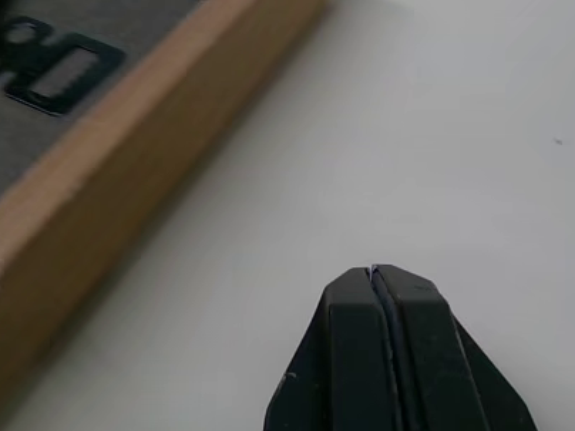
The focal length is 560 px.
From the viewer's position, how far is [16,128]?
109 millimetres

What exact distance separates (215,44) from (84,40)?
0.032 m

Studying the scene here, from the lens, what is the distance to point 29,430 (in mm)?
93

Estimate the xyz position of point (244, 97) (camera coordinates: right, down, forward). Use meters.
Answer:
(-0.010, -0.027, 0.131)

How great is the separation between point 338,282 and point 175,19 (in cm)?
7.6

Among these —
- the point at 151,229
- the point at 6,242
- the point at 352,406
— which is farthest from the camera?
the point at 151,229

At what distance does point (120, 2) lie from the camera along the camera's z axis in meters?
0.132

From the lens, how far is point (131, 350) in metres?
0.100

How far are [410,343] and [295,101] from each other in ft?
0.273

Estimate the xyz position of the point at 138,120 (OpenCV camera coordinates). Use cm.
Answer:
(-2.6, -1.6, 9.9)

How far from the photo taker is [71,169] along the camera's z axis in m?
0.092

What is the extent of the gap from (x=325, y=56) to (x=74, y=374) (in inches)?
3.78

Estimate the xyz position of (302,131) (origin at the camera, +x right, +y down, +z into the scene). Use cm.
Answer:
(0.4, -1.9, 13.1)

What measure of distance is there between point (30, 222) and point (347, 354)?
0.052 m

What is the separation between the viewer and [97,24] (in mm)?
128

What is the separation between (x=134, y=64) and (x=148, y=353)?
0.058m

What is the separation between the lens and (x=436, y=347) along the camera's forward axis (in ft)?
0.215

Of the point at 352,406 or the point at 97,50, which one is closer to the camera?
the point at 352,406

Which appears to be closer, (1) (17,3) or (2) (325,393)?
(2) (325,393)

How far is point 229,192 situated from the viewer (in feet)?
0.395

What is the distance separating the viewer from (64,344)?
0.101 m

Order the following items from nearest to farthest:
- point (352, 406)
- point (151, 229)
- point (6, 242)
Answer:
1. point (352, 406)
2. point (6, 242)
3. point (151, 229)

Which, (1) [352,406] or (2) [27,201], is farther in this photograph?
(2) [27,201]
